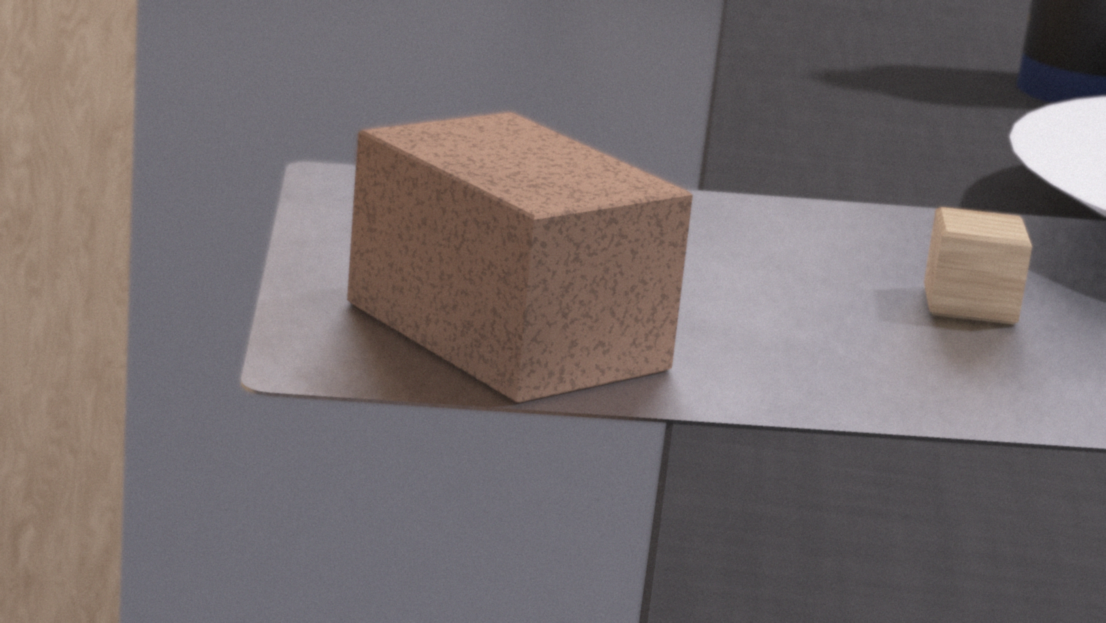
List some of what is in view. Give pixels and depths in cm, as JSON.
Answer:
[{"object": "cube", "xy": [977, 266], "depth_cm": 67.2}]

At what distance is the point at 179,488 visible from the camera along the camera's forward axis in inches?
84.74

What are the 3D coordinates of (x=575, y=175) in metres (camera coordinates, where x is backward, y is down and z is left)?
(-0.604, -0.036, -0.006)

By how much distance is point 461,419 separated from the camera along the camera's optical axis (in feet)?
7.774

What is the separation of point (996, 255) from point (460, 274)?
172 millimetres

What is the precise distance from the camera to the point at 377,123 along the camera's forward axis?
337.1cm

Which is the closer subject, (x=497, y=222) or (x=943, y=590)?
(x=943, y=590)

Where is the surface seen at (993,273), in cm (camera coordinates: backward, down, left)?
(-67.2, -1.1, -13.1)

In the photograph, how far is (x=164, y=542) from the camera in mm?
2046

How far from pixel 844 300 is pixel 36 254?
0.507 metres

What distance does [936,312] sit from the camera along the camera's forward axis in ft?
2.224

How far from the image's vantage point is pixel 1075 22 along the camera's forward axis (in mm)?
926

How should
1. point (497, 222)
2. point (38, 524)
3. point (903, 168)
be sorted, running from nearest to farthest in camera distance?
point (497, 222) → point (903, 168) → point (38, 524)

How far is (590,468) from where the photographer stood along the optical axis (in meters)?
2.284

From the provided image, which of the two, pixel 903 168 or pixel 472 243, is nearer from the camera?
pixel 472 243

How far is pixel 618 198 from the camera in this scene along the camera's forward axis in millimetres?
589

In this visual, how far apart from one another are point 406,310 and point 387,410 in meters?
1.761

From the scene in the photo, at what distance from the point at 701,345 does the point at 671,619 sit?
162 mm
